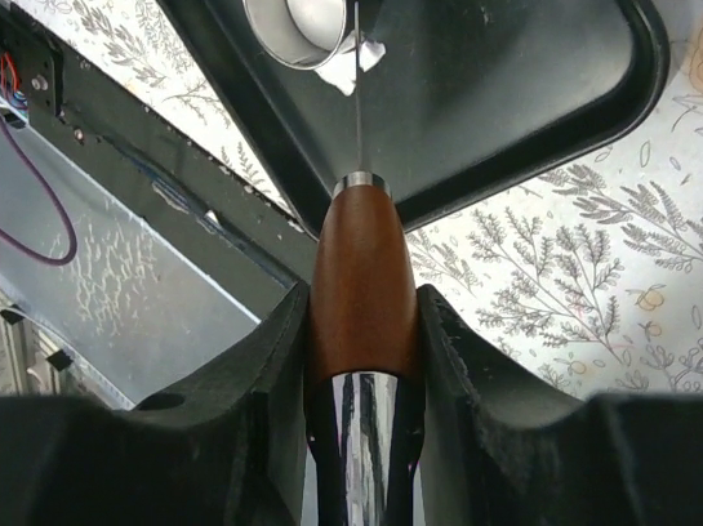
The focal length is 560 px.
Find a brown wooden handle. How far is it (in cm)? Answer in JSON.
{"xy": [364, 312], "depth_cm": 11.8}
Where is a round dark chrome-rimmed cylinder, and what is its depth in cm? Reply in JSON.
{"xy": [303, 54], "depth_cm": 32.5}
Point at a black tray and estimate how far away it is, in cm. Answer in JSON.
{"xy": [520, 74], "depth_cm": 27.8}
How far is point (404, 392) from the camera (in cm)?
10.7
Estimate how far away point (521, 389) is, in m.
0.076
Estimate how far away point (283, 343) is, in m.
0.098
